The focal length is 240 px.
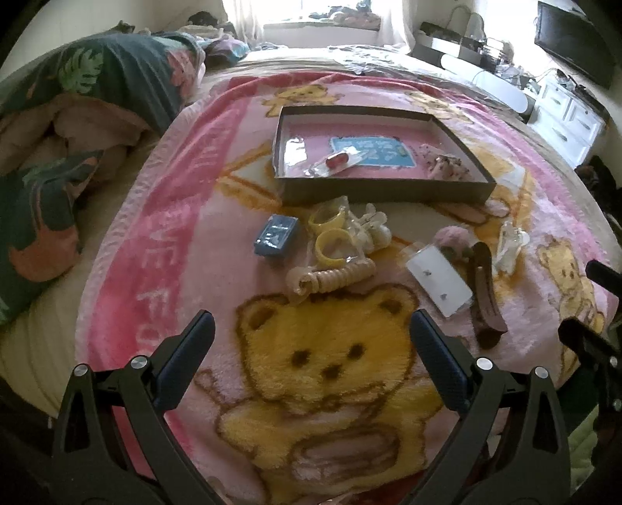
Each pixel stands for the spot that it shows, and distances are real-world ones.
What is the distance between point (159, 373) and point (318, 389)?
0.397 ft

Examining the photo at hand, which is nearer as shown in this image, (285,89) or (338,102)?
(338,102)

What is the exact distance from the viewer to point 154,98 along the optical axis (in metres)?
0.312

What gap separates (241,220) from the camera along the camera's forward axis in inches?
10.18

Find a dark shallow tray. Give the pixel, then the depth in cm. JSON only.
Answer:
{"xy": [385, 190], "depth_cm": 25.5}

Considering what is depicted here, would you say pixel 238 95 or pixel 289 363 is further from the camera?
pixel 238 95

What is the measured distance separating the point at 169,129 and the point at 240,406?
18.41 inches

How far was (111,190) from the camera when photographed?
0.337 m

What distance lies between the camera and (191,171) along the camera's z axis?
32.8cm

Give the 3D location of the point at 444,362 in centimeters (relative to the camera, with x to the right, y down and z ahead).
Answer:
(5.1, 4.4, 7.3)

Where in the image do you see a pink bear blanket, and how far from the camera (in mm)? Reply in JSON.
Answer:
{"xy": [172, 218], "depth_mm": 267}

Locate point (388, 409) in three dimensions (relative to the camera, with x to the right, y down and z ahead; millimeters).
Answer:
(57, 119, 139)

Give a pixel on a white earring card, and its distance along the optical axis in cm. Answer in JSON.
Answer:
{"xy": [439, 282], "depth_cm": 19.1}

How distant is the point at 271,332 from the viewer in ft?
0.583

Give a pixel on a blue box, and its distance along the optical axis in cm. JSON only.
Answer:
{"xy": [276, 234], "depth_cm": 21.4}

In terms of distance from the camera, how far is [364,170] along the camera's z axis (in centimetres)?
30.9

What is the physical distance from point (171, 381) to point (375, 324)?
15.5 centimetres

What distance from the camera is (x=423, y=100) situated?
0.537 m

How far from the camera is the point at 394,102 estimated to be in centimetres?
49.9

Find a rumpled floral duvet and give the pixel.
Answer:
[69,127]

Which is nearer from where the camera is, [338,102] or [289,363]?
[289,363]

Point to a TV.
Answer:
[574,35]

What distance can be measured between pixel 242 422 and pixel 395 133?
466 mm
